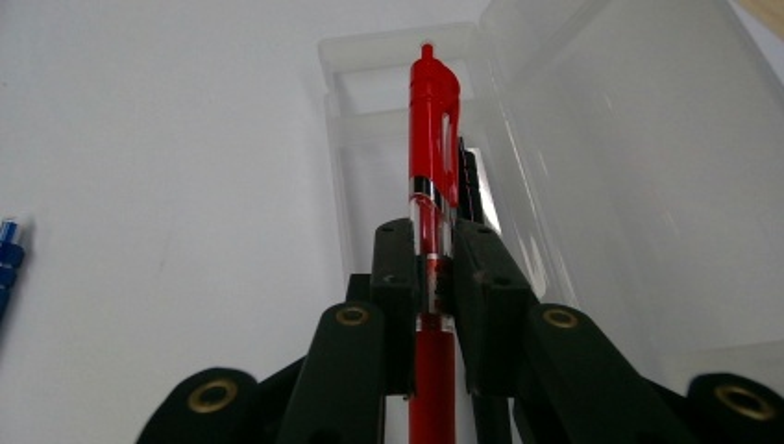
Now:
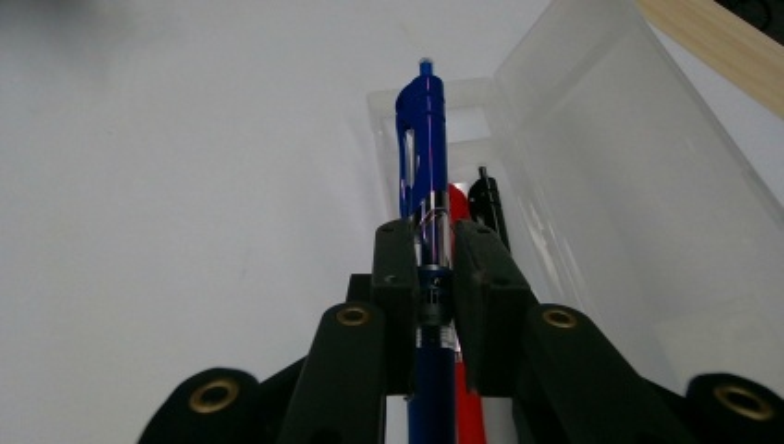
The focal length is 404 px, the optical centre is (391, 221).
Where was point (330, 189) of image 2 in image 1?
[270, 162]
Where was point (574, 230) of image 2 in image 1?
[566, 218]
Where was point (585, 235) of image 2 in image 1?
[580, 225]
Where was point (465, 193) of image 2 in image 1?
hidden
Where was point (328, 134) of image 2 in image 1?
[272, 91]
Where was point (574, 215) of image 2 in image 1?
[568, 199]
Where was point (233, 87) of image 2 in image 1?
[159, 30]
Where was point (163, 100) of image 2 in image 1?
[70, 45]
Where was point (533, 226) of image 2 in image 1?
[517, 212]
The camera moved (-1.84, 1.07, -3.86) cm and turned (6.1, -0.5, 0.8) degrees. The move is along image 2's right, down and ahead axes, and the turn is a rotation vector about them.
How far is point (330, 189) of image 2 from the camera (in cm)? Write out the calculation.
In image 1: (270, 162)
Lens distortion: small
Without the rotation = (270, 162) rotated by (-6.1, 0.5, -0.8) degrees = (274, 207)
Disparity in x = 274 - 330 = -56 px
Pixels from centre = 274 - 391 = -117 px
Depth = (focal length * move right - pixels from centre * move ahead) / disparity = (404 * (-1.84) - (-117) * (-3.86)) / (-56) = (-743.36 - 451.62) / (-56) = -1194.98 / (-56) = 21.3 cm
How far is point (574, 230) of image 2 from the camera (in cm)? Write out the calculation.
In image 1: (566, 218)
Lens distortion: small
Without the rotation = (566, 218) rotated by (-6.1, 0.5, -0.8) degrees = (571, 259)
Disparity in y = 259 - 230 = 29 px
Pixels from centre = 259 - 221 = 38 px
Depth = (focal length * move down - pixels from centre * move ahead) / disparity = (404 * 1.07 - 38 * (-3.86)) / 29 = (432.28 - (-146.68)) / 29 = 578.96 / 29 = 20.0 cm
